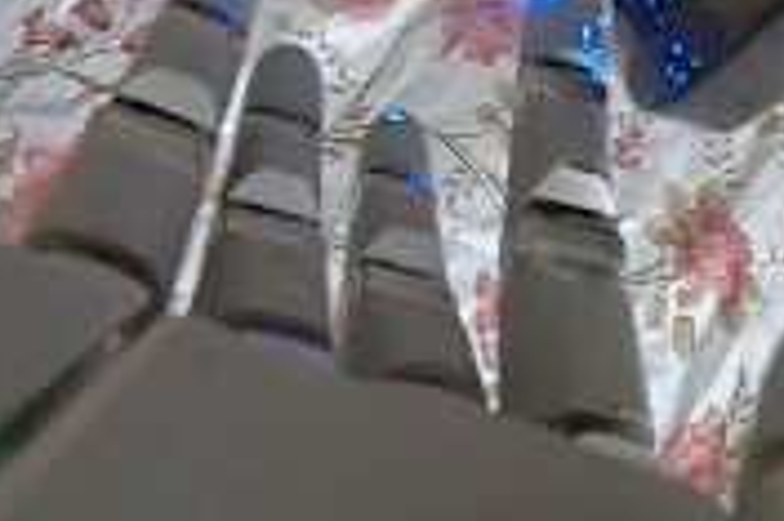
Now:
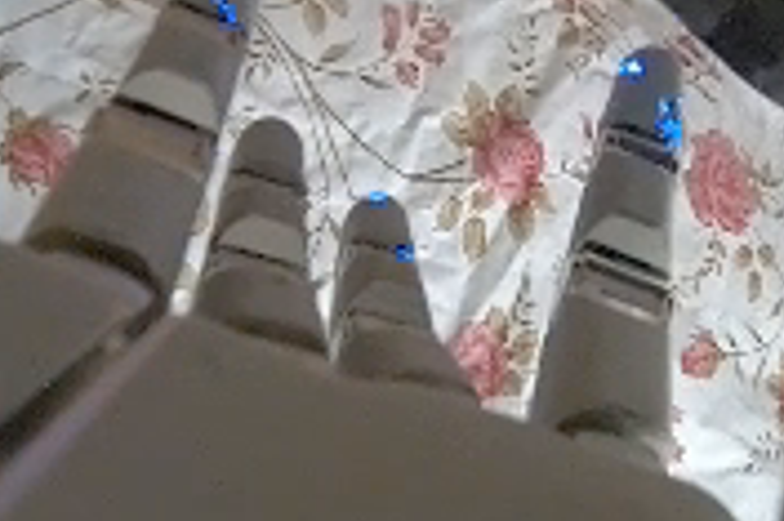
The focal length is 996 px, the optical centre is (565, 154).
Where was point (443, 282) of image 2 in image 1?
[657, 383]
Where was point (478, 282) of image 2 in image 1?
[692, 381]
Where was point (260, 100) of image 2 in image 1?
[464, 223]
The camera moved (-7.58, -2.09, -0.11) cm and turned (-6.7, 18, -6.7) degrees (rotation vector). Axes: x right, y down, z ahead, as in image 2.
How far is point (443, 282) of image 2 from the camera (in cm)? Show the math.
Same point in image 1: (657, 383)
Lens distortion: small, but non-square pixels can throw off triangulation
Depth by eye ≈ 62.2 cm
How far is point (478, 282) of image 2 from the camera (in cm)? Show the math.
Same point in image 1: (692, 381)
Lens distortion: small, but non-square pixels can throw off triangulation
Depth by eye ≈ 63.5 cm
